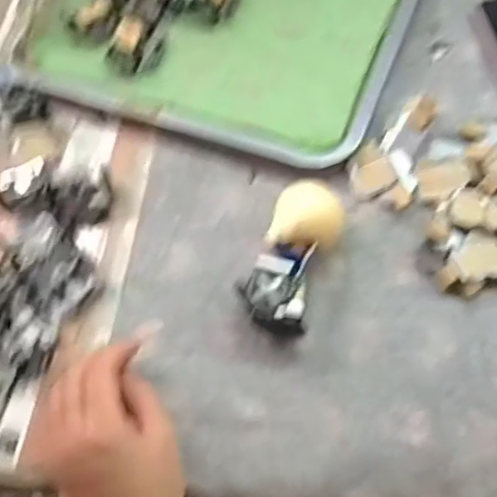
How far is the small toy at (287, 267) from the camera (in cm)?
42.7
